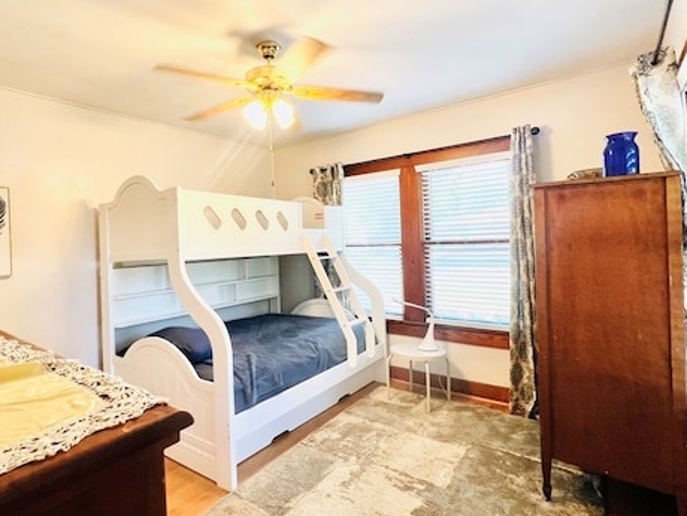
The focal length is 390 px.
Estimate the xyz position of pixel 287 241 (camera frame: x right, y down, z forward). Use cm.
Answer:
(-47, -14, 306)

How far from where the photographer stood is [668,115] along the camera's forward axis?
2214 millimetres

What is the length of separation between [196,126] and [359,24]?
2130mm

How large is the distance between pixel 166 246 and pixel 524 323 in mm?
2610

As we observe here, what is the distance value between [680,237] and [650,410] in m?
0.77

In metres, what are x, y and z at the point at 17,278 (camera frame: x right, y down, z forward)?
(-2.25, 0.14, 2.43)

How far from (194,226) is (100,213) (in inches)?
40.9

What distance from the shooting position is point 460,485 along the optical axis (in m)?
2.31

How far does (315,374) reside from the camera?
296 centimetres

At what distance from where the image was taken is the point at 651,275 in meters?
1.94

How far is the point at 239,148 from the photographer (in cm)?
414

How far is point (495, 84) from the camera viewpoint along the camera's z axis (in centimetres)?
301

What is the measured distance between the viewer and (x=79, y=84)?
93.4 inches

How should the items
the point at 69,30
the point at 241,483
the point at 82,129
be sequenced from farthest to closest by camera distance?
the point at 82,129
the point at 241,483
the point at 69,30

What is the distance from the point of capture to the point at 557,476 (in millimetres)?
2423

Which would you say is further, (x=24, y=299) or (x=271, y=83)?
(x=24, y=299)

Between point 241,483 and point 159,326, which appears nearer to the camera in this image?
point 241,483

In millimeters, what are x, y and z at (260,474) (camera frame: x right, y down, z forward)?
(-503, 1247, 2320)

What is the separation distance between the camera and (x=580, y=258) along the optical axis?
2074mm

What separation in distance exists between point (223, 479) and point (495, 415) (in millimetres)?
2042

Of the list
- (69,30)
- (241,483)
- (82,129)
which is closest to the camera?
(69,30)

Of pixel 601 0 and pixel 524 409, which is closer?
pixel 601 0

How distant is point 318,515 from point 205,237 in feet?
5.21
